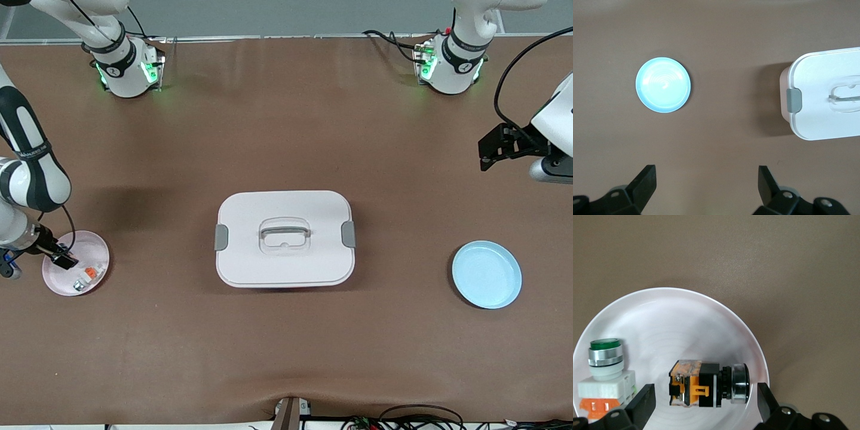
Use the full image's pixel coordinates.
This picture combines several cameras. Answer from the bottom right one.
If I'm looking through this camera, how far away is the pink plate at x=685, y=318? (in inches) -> 6.7 inches, roughly.
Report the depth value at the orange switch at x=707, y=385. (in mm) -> It's roughly 146 millimetres from the lens.
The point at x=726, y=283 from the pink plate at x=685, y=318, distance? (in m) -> Roughly 0.052 metres.
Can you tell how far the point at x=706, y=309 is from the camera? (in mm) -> About 165 millimetres.
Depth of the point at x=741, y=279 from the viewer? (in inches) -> Roughly 6.6 inches from the viewpoint.
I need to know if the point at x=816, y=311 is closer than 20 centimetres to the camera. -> yes
